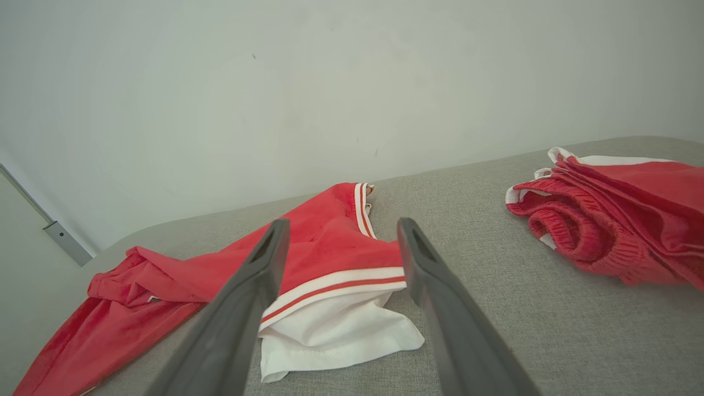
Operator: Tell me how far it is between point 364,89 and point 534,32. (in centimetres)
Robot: 29.4 cm
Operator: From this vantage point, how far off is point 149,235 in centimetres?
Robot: 51.3 cm
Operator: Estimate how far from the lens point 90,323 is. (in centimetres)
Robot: 29.3 cm
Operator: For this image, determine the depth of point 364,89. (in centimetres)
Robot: 51.3 cm
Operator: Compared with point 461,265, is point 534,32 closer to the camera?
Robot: no
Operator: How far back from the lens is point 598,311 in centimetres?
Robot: 16.9 cm
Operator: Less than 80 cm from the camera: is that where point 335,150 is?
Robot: yes
